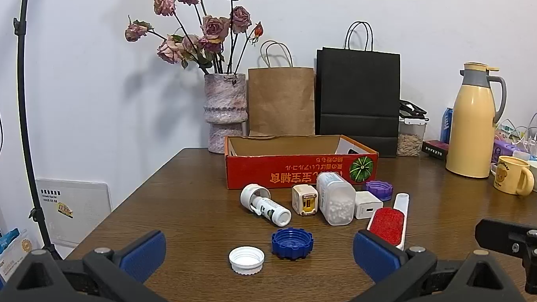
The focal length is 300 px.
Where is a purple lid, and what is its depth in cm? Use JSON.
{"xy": [381, 189], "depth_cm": 52.7}
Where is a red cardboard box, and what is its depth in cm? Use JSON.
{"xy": [284, 161], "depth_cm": 58.4}
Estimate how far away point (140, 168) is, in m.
1.03
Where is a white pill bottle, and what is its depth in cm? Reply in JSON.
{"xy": [337, 194], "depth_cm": 43.3}
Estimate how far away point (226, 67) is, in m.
0.93
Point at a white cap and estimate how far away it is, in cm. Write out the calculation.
Position in the image: (247, 258)
Edges: (229, 260), (263, 260)
Apparent size = 263 - 229 = 34 px
True size ≈ 4.0 cm
Distance from the camera = focal length · true size / apparent size = 300 · 4.0 / 34 = 35.3 cm
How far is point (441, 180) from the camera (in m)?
0.64
